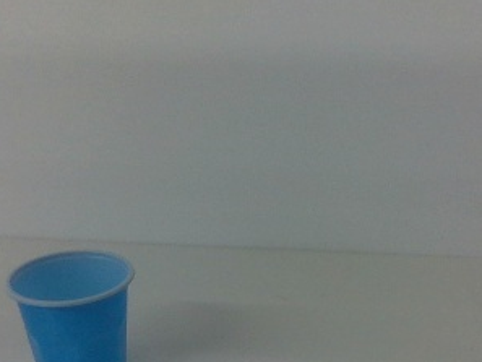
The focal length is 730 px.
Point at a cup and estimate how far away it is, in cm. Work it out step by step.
Location: (73, 327)
Edge pixels: (25, 327), (127, 327)
Size in pixels = 127 - 25 = 102 px
Real size ≈ 5.9 cm
Depth = focal length × real size / size in pixels = 730 × 5.9 / 102 = 42.2 cm
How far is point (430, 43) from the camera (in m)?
0.580
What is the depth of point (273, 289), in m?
0.596
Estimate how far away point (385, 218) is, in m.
0.644
